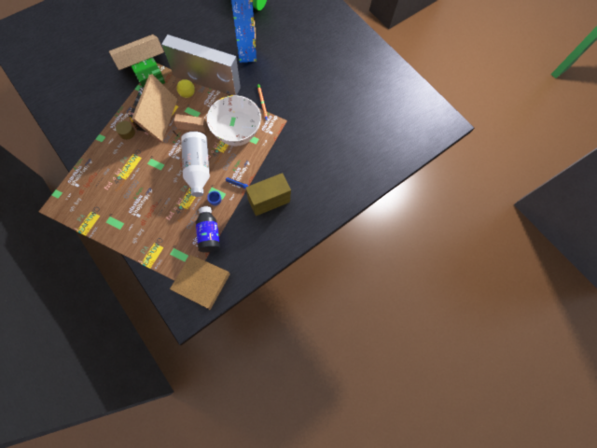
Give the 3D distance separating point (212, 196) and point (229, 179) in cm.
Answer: 6.3
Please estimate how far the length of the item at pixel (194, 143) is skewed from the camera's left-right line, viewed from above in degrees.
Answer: 82
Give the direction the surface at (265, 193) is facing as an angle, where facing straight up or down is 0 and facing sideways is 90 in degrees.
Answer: 1
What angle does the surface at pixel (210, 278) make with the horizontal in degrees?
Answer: 14
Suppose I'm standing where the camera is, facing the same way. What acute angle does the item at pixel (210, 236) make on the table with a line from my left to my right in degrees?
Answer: 80
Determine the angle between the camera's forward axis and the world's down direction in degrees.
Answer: 20
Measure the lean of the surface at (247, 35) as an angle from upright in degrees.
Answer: 0
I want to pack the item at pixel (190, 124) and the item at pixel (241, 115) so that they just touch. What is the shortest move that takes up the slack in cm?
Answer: 1.2
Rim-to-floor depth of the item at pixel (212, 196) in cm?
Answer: 1.9
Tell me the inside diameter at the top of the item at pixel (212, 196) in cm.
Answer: 2.9
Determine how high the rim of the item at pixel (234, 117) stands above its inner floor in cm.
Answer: 4.8
